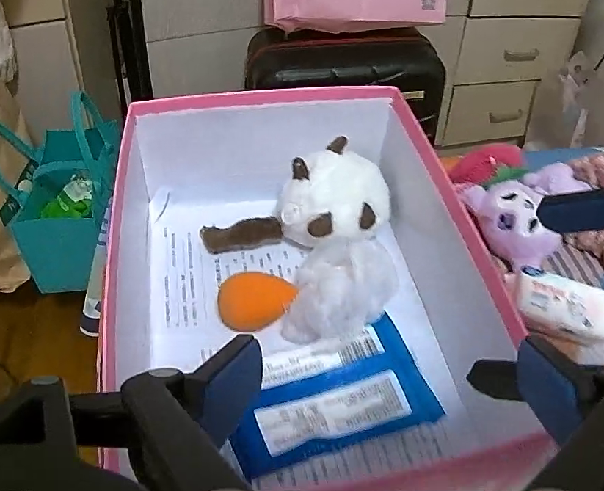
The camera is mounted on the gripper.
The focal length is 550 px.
* **closer to camera (the point at (486, 256) vs the white fluffy wad seen at (346, 295)):** The point at (486, 256)
* **the point at (230, 108) or the pink box seen at (455, 211) farther away:** The point at (230, 108)
* **the point at (313, 160) range from camera:** 393 millimeters
* **the point at (550, 288) rearward offset from the point at (539, 434):** 158 millimeters
* **the point at (602, 375) depth:** 95 millimeters
* **the point at (108, 100) camera range:** 1241 millimeters
* **dist the point at (230, 108) to the white fluffy wad seen at (346, 295):** 160 millimeters
